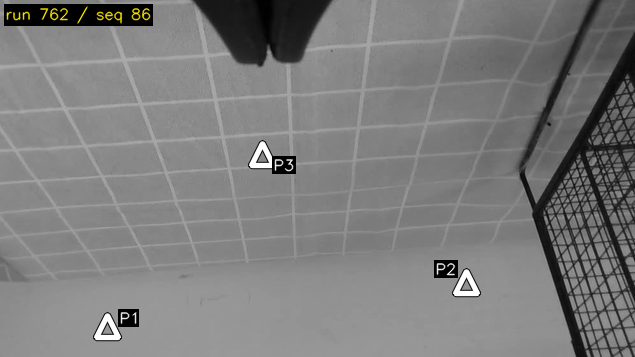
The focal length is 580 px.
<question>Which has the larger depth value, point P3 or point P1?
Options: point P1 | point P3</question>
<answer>point P1</answer>
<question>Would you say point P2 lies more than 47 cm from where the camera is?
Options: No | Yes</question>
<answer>Yes</answer>
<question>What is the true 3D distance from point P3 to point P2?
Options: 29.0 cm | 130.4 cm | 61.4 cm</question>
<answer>29.0 cm</answer>
